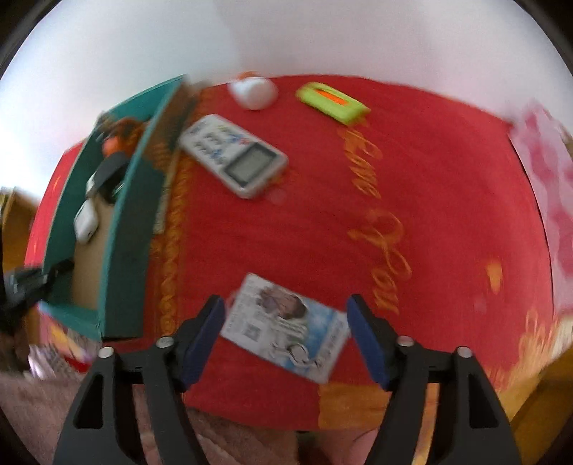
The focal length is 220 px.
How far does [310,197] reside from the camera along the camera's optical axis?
0.169m

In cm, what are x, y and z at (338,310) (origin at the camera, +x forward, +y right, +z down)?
(13.8, 3.4, 4.8)

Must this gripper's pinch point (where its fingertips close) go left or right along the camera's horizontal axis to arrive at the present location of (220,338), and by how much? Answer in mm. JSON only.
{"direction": "left", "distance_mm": 49}

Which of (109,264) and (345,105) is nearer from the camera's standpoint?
(109,264)

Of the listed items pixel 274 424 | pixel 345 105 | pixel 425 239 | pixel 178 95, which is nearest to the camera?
pixel 274 424

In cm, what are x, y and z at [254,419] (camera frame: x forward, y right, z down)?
(11.6, -2.3, 12.9)

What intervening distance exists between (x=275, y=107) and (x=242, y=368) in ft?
0.811

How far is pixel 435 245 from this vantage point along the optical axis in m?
0.143

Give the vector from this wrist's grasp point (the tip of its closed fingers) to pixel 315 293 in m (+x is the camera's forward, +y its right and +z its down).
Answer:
(0.015, 0.018, 0.000)

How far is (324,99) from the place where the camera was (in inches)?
7.45

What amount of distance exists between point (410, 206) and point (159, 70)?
371 millimetres

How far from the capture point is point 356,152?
179mm

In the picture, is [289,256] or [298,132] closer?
[289,256]

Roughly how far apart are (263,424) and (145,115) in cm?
39.6

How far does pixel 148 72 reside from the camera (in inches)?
8.48

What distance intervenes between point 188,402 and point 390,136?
293 mm

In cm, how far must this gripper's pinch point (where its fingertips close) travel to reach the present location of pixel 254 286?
3.2

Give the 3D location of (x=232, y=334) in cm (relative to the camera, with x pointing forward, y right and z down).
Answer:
(14.0, -3.8, 6.7)

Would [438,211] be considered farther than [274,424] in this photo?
Yes

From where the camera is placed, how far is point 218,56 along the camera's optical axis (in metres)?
0.213

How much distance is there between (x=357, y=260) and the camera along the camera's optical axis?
14.8 centimetres

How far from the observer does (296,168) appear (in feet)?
0.592

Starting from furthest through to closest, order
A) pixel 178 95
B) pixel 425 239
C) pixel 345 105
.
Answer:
pixel 178 95 > pixel 345 105 > pixel 425 239

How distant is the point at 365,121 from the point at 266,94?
0.111m

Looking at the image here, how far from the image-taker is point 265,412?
0.117m

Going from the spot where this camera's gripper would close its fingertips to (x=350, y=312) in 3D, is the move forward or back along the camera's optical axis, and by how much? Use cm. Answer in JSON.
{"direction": "back", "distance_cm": 2.5}

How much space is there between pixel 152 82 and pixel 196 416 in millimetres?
425
